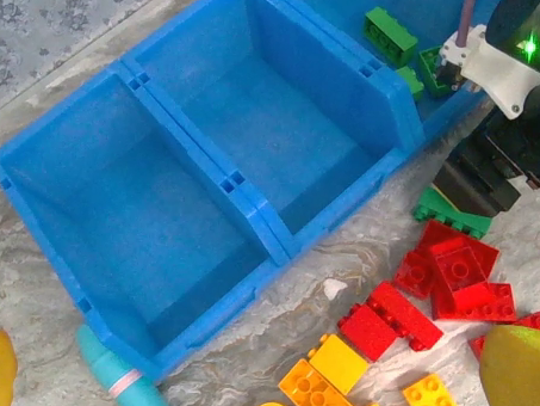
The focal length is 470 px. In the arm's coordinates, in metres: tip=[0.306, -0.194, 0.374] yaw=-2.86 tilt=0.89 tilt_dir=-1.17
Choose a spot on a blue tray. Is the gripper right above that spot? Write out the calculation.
Blue tray: at (202, 162)
Going straight down, the gripper lands at: (304, 387)
Error right in the picture ≈ -0.071 m
Error up in the picture ≈ 0.166 m
Picture right, in the arm's axes = (cos(yaw), sin(yaw)) = (cos(-2.86), sin(-2.86)) = (-0.961, -0.278)
Picture up, in the arm's axes = (-sin(yaw), cos(yaw)) = (0.278, -0.961)
Move = error right × picture right + error up × picture up = -0.071 × (-0.961, -0.278) + 0.166 × (0.278, -0.961) = (0.114, -0.140) m
Goal = tip + move = (0.306, -0.194) + (0.114, -0.140) = (0.420, -0.334) m
Distance to move = √(0.114² + (-0.140)²) = 0.181 m
Lined up (within 0.02 m)? 0.181 ≥ 0.02, so no
